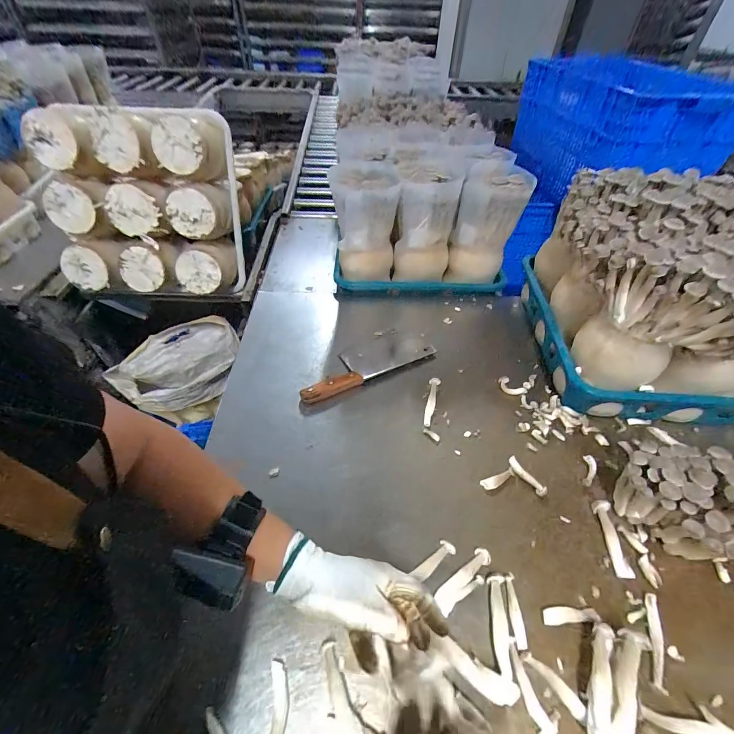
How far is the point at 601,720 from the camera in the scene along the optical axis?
35.5 cm

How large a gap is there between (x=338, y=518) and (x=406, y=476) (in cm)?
12.5

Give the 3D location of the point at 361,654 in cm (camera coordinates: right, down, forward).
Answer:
(-0.6, 27.4, 33.3)

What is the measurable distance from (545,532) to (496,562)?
93 mm

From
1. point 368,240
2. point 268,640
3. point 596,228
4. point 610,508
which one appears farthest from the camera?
point 368,240

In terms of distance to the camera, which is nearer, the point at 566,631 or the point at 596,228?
the point at 566,631

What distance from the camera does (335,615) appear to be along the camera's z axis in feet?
1.024

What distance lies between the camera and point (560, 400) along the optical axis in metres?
0.669

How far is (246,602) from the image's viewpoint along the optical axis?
0.428 metres

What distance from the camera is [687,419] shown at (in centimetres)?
63.7

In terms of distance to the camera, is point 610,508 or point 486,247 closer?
point 610,508

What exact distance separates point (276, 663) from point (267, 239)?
1036 millimetres

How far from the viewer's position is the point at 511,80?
2044 mm

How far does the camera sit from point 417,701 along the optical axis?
373 mm

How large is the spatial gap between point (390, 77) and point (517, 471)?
1.287 m

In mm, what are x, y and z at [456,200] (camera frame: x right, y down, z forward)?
(179, -333, 697)

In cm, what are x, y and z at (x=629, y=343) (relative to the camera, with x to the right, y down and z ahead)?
(41.1, -3.7, 54.7)

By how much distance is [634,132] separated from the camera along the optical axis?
97.7cm

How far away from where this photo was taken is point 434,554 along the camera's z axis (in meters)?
0.475

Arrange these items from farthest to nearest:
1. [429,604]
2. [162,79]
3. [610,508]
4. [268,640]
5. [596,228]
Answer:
1. [162,79]
2. [596,228]
3. [610,508]
4. [268,640]
5. [429,604]

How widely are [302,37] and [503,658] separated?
259.7 centimetres

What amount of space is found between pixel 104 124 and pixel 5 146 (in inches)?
25.68
